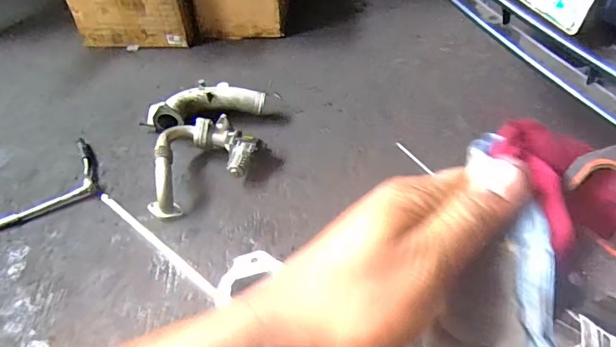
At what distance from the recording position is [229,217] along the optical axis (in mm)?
1085

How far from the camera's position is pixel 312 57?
1472mm

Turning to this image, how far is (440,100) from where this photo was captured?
1290mm

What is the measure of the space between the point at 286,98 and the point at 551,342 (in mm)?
1173

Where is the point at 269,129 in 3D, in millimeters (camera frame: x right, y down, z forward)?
(-99, -116, 1232)

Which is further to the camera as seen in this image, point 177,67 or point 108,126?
point 177,67

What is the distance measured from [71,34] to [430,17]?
1327 mm

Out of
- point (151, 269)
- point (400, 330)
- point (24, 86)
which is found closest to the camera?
point (400, 330)

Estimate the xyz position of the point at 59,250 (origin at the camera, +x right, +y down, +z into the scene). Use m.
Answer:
(-0.513, 0.161, 1.016)

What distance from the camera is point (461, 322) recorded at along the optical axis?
260 mm

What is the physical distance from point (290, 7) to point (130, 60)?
1.988 ft

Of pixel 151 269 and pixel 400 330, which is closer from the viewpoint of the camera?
pixel 400 330

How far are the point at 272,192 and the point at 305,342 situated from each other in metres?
0.921

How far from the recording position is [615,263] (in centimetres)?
20.9

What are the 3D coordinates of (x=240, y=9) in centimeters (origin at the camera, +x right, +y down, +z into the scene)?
(-21.0, -52.1, 147.8)

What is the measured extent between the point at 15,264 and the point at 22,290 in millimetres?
67

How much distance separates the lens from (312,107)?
130.8 centimetres

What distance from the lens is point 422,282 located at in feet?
0.655

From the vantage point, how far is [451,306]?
26.3 cm

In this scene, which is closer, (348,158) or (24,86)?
(348,158)

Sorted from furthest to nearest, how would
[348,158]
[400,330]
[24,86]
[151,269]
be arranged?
1. [24,86]
2. [348,158]
3. [151,269]
4. [400,330]

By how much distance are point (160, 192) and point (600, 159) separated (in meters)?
0.928

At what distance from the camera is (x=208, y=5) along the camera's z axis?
146.2 centimetres
